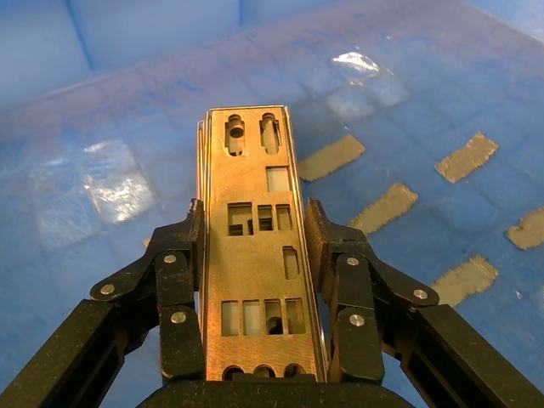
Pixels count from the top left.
Range to the tray floor seen at 5,213? No need to be exact. Answer: ~20 cm.
How far into the scene is the plate seen at 252,162, counting from the camera? No need to be exact. Answer: ~18 cm.
Which is farther from the spot the photo was taken from, point 64,167 or point 397,82? Answer: Point 397,82.
Of point 412,140 and point 51,190, which lies nearer to the camera? Answer: Point 51,190.
Which of point 271,296 and point 234,36 is the camera farther from? Answer: Point 234,36.
